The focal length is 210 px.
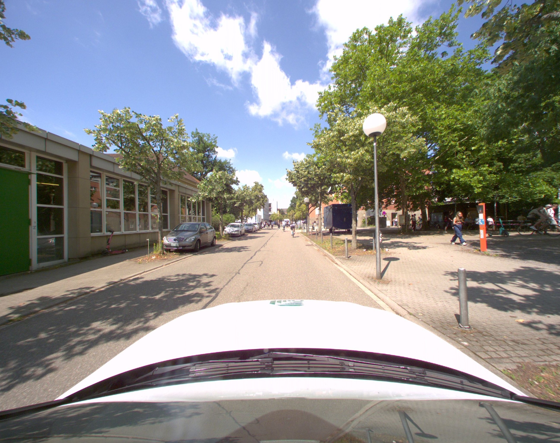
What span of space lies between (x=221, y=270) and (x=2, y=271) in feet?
23.1

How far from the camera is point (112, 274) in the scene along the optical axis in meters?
6.52

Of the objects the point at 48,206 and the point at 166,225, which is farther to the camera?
the point at 166,225

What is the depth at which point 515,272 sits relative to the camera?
500 cm

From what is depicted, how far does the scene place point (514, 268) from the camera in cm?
536

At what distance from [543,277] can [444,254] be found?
2.92 m

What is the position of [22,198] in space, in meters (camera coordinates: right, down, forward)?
(-9.05, -0.76, 7.26)

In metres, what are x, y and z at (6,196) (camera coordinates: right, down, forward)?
(-9.04, -0.75, 6.84)

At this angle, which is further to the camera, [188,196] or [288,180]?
[188,196]

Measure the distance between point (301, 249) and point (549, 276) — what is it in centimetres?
841

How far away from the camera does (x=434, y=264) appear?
6.21 meters

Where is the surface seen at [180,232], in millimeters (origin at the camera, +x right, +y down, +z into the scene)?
(-5390, 639, 10899)

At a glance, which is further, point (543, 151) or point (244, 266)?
point (543, 151)

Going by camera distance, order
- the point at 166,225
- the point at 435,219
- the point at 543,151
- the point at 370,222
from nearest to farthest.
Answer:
the point at 166,225 < the point at 543,151 < the point at 435,219 < the point at 370,222

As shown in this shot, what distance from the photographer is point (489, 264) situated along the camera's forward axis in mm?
5863

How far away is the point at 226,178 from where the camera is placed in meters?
18.4

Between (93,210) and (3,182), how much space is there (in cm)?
326

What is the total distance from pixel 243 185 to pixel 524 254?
25295 mm

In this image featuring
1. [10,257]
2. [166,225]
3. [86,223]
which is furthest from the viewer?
[166,225]

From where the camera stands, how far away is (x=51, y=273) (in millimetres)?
6927

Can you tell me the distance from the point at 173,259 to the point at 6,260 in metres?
4.83

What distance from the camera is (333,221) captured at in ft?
69.4

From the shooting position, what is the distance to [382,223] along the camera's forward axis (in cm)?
3528
